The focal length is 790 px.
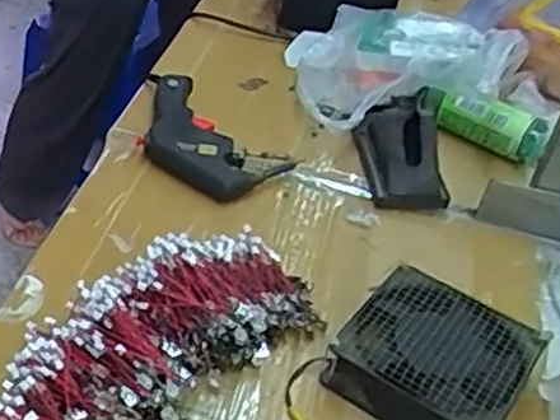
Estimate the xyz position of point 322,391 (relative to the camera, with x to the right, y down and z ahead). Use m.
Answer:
(0.030, 0.132, 0.591)

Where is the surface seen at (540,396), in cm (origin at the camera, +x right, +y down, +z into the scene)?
(18.7, 13.6, 61.3)

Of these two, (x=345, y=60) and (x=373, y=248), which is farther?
(x=345, y=60)

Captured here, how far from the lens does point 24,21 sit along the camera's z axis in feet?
7.915

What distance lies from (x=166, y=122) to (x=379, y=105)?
22.0cm

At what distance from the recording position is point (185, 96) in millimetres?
845

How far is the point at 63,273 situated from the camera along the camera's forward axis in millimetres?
726

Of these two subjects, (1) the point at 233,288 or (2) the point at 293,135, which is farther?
(2) the point at 293,135

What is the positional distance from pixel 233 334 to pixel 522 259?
292 mm

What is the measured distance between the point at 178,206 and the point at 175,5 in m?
0.832

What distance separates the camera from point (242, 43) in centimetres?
97.0

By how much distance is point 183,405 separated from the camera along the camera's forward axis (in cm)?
54.9

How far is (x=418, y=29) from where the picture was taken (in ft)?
2.995

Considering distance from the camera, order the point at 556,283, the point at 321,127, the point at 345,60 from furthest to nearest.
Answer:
the point at 345,60, the point at 321,127, the point at 556,283

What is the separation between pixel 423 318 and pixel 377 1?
0.470m

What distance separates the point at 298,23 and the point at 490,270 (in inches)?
18.06

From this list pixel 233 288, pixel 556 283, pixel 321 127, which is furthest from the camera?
pixel 321 127

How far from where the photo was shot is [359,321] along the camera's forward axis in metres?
0.596

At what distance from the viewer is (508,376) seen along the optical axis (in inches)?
22.73

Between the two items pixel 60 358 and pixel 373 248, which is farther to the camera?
pixel 373 248

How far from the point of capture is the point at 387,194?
75.7cm

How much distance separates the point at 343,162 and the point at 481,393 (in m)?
0.316

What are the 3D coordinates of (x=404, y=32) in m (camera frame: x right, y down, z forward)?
(0.137, -0.199, 0.917)
